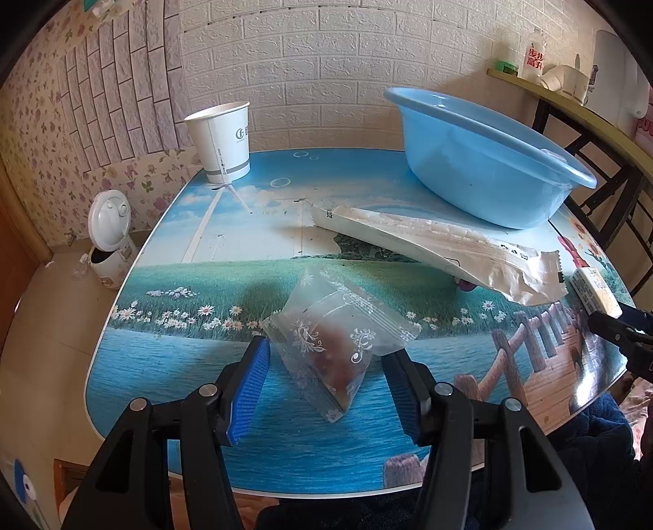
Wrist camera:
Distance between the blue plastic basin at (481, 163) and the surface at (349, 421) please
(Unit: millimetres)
196 mm
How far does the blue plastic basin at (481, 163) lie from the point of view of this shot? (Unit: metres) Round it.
0.15 m
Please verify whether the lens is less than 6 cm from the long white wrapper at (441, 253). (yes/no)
No
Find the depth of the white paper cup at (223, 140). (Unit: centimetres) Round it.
21 cm
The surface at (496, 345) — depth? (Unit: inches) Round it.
5 in
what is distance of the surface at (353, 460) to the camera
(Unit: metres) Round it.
0.09 m
